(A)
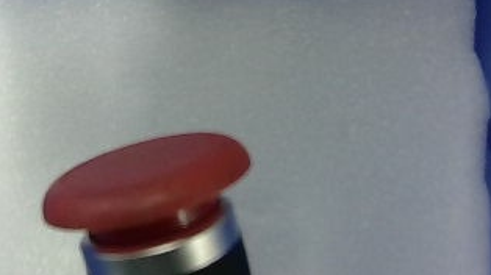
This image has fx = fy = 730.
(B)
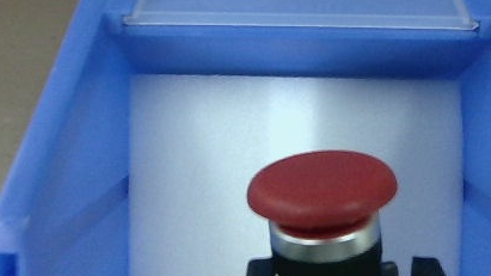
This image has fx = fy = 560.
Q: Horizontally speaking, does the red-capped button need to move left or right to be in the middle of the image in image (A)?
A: Right.
